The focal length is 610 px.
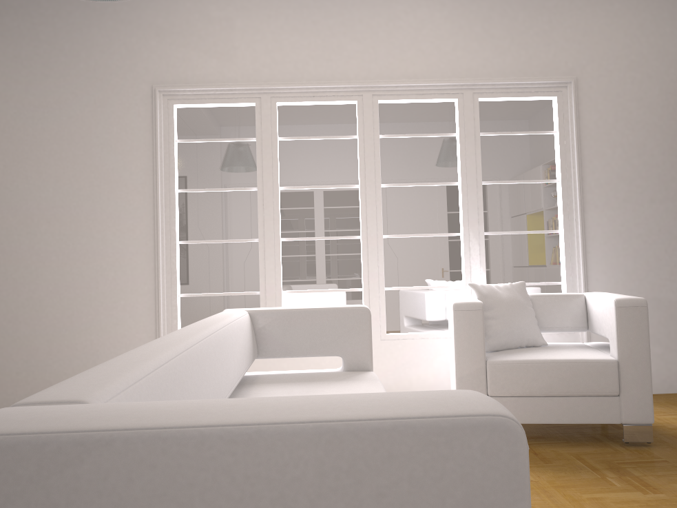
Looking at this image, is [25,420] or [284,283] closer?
[25,420]

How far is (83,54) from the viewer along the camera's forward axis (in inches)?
186

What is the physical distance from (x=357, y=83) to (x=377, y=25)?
1.66ft

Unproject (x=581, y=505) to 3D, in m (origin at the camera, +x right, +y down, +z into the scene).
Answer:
(1.05, 1.09, 2.66)

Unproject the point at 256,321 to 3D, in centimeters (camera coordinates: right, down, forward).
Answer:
(-43, 36, 324)

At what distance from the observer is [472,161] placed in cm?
480

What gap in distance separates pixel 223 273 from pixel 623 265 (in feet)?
10.3

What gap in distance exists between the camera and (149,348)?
1.63 meters

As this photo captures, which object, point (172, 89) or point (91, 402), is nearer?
point (91, 402)

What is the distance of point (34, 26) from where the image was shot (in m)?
4.71

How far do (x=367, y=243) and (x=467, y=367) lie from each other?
1.49 m

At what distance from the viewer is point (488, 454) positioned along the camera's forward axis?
826mm

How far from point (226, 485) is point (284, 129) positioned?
421 cm

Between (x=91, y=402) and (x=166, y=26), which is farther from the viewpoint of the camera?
(x=166, y=26)

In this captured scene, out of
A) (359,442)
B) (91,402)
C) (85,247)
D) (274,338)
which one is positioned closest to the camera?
(359,442)

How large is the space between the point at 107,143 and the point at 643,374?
403 cm

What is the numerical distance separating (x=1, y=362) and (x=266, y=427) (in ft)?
15.0

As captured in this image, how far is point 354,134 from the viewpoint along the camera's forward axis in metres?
4.82

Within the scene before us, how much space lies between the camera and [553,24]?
4857mm

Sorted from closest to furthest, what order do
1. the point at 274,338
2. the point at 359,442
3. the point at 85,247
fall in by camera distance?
the point at 359,442
the point at 274,338
the point at 85,247

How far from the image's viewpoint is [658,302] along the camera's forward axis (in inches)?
190

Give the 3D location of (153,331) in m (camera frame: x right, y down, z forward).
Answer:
(-1.41, 0.59, 4.68)

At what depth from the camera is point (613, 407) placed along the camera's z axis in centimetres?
348
